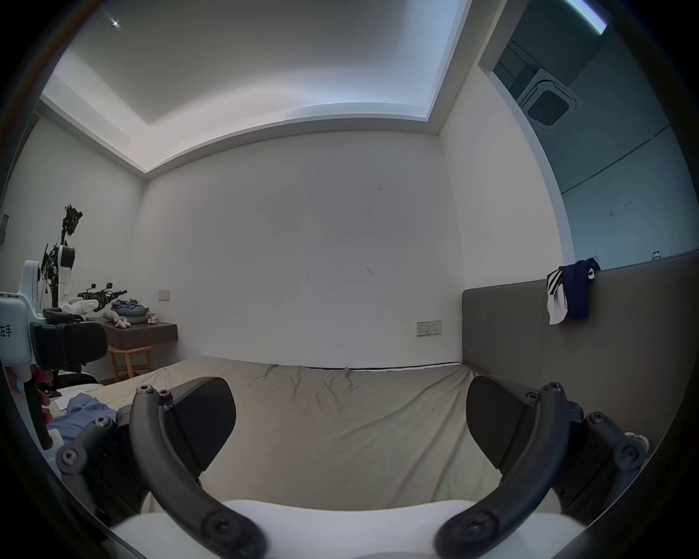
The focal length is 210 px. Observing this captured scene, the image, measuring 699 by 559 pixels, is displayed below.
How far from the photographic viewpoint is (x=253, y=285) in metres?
1.355

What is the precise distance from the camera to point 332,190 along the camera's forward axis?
140.6 cm

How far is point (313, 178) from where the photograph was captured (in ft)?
4.653

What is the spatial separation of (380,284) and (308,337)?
0.594 metres

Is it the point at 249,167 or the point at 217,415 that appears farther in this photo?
the point at 249,167

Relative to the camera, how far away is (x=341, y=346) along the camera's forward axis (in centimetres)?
130.7

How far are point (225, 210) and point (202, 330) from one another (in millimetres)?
981

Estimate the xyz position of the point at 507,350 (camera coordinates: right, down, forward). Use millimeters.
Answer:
(748, 334, 753)

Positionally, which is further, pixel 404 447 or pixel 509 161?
pixel 509 161

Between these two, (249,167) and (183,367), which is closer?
(183,367)

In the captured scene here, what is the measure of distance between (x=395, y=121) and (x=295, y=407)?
201.6cm

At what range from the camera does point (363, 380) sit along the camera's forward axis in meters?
1.081

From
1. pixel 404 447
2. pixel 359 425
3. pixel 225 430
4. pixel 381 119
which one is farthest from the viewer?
pixel 381 119

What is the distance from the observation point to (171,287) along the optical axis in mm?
1367

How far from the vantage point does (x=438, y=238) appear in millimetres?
1360

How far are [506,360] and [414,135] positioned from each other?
1781 mm

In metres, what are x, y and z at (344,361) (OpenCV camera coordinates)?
(-0.033, 0.541, 1.297)

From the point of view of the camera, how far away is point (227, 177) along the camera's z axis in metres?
1.443

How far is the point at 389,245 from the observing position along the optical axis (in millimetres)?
1362

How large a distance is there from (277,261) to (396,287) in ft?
2.692

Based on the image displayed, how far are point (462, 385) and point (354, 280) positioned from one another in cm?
90.0

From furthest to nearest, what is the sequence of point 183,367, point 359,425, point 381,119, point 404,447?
point 381,119, point 183,367, point 359,425, point 404,447

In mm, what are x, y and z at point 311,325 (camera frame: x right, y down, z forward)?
(-254, 302, 1323)
